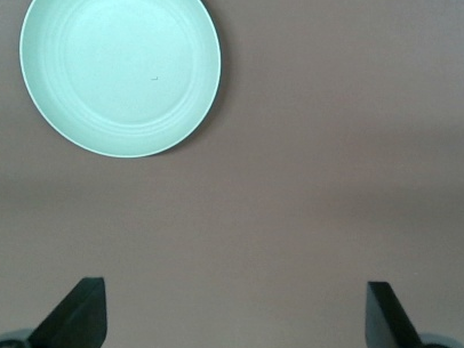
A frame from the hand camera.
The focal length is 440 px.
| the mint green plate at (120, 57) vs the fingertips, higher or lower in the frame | higher |
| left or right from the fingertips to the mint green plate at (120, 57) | left |
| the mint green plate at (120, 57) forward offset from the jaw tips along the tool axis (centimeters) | 36.5 |
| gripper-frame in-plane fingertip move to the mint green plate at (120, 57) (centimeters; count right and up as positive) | -15.9, 10.1 |
